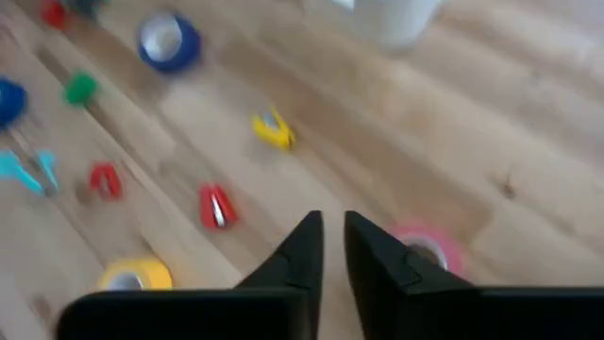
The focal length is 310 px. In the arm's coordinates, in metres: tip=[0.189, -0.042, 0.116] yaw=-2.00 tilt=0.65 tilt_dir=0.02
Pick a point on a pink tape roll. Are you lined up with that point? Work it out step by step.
Pink tape roll: pixel (427, 244)
Spot straight below the gripper: (377, 231)
Gap right in the image ≈ 0.036 m
Gap up in the image ≈ -0.009 m
Image right, in the arm's axes = (cos(yaw), sin(yaw)) = (cos(-2.00), sin(-2.00)) = (-0.416, -0.909)
Image up, in the arm's axes = (-sin(yaw), cos(yaw)) = (0.909, -0.416)
Move = gap right × image right + gap up × image up = 0.036 × (-0.416, -0.909) + (-0.009) × (0.909, -0.416) = (-0.023, -0.029) m
Target = tip + move = (0.189, -0.042) + (-0.023, -0.029) = (0.166, -0.071) m
Length of the move = √((-0.023)² + (-0.029)²) = 0.037 m
Lined up (within 0.02 m)? 0.037 ≥ 0.02, so no
